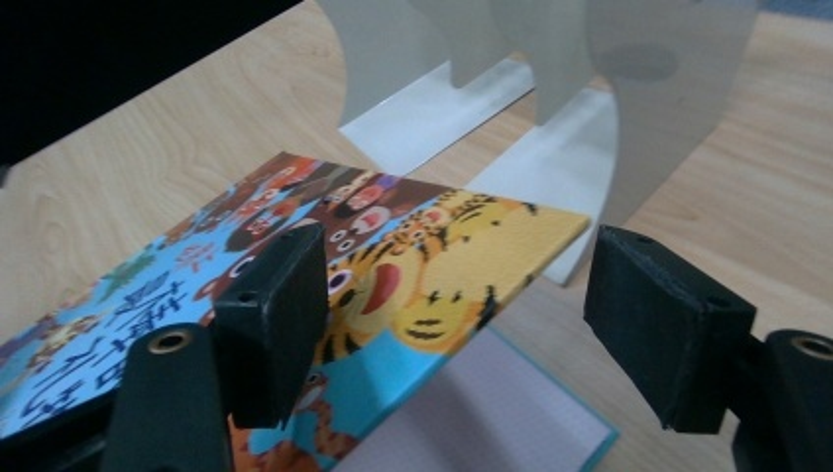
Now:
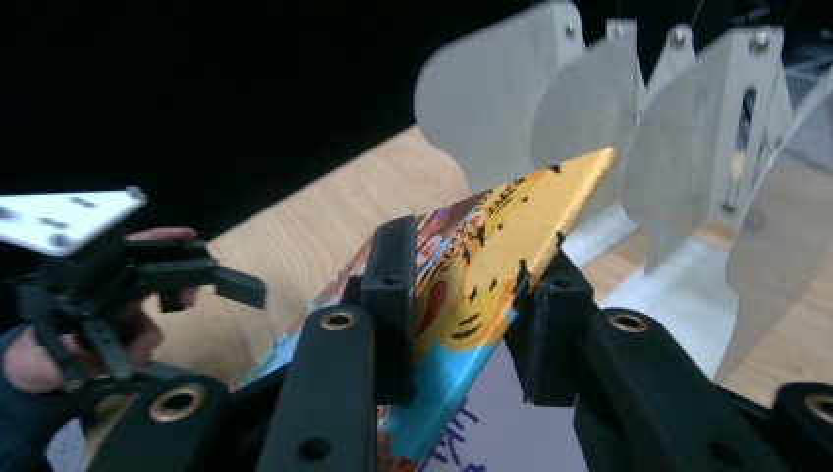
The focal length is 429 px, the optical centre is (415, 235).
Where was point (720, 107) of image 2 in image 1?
out of view
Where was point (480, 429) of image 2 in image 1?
hidden
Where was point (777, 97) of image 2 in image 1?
out of view
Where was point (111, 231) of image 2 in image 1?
out of view
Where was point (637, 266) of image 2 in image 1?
[534, 124]
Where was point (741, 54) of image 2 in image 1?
out of view
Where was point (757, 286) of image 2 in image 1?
[643, 91]
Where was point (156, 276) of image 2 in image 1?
out of view
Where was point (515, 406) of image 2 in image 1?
hidden
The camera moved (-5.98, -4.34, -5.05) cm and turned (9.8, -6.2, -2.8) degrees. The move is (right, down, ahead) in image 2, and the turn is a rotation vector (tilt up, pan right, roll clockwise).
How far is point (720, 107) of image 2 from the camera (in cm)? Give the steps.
Same point in image 1: out of view, so can't triangulate
Depth by eye: about 25.2 cm
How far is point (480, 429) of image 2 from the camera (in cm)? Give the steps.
Same point in image 1: hidden, so can't triangulate
Depth by eye: about 25.1 cm
